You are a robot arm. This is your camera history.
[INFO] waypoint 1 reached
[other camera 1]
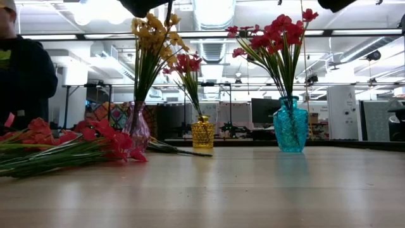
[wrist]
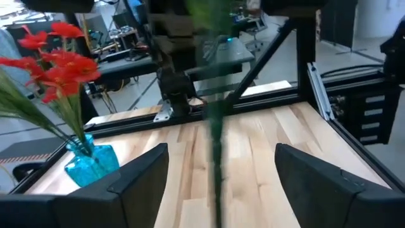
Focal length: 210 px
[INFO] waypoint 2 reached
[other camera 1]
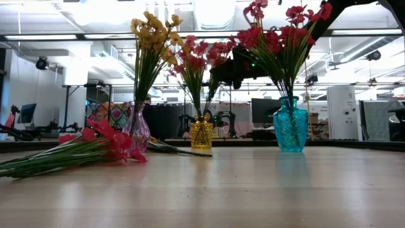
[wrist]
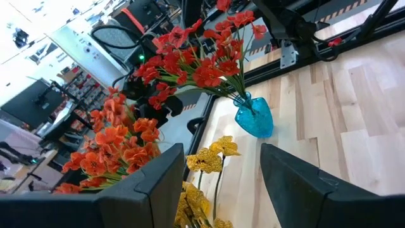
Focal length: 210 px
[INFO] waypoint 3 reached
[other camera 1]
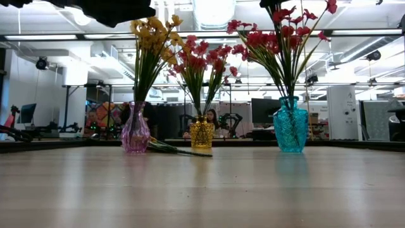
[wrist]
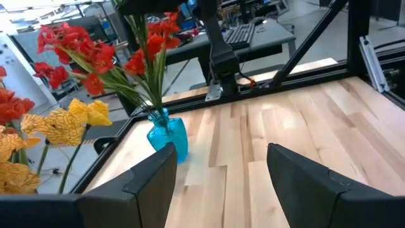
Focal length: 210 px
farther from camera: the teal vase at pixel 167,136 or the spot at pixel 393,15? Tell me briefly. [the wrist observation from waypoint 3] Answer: Farther: the spot at pixel 393,15
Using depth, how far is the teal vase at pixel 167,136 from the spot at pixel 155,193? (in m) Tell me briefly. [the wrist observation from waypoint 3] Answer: I'd say 0.384 meters.
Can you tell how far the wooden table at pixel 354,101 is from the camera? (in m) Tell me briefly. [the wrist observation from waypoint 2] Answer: Somewhere near 0.445 meters.
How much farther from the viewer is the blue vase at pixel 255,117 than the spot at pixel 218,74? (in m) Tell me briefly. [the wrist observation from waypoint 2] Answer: Roughly 0.150 meters.
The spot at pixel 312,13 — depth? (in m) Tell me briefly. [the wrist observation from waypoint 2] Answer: Approximately 0.813 meters.
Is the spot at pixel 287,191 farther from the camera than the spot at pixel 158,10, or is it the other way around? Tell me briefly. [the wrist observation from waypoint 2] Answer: That would be the spot at pixel 158,10.
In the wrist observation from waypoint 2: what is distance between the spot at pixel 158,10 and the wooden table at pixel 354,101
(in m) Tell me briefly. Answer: About 4.177 meters apart.
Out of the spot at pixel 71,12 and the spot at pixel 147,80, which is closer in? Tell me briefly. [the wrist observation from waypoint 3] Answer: The spot at pixel 147,80 sits closer.
